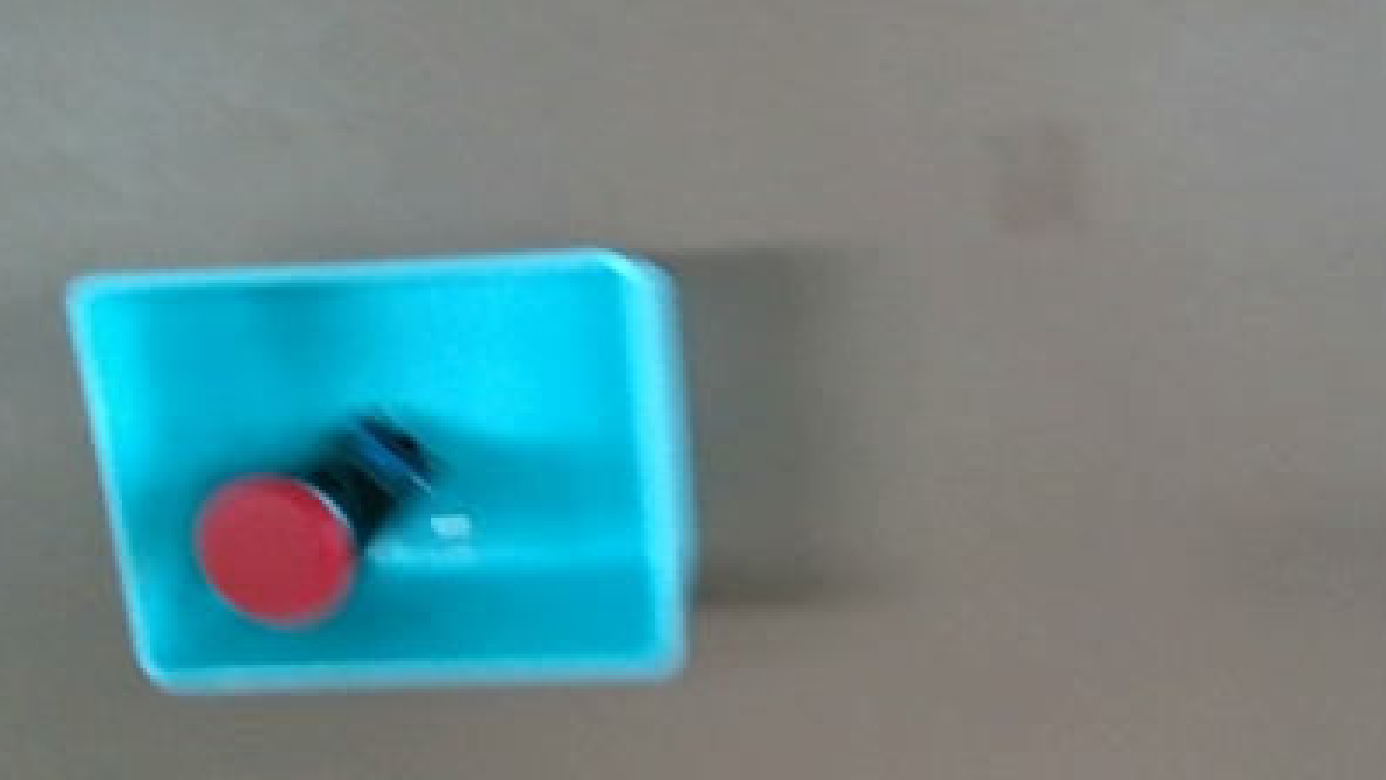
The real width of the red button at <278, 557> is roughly forty millimetres.
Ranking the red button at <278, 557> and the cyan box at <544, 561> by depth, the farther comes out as the cyan box.
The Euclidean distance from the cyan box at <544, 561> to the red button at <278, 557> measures ninety-two millimetres.
